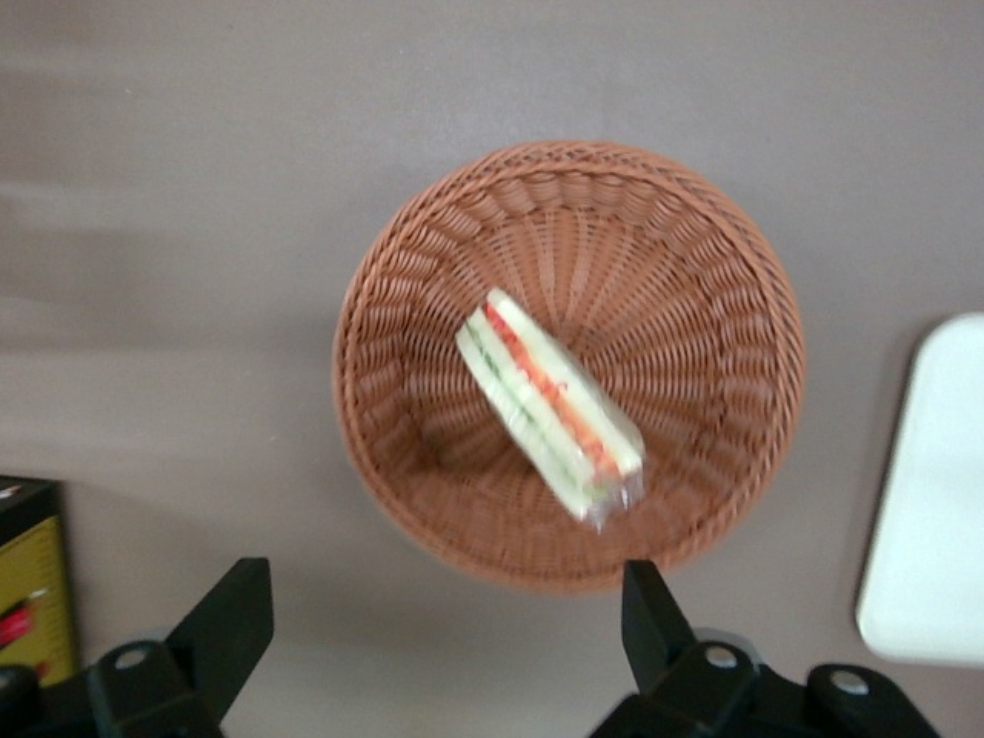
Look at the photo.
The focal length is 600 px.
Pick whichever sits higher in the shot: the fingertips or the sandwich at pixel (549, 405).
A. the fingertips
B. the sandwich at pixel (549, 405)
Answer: B
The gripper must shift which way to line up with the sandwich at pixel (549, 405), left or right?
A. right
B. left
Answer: A
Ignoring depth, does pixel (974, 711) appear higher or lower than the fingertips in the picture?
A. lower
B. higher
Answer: A
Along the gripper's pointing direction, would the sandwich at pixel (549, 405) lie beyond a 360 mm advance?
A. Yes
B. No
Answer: B
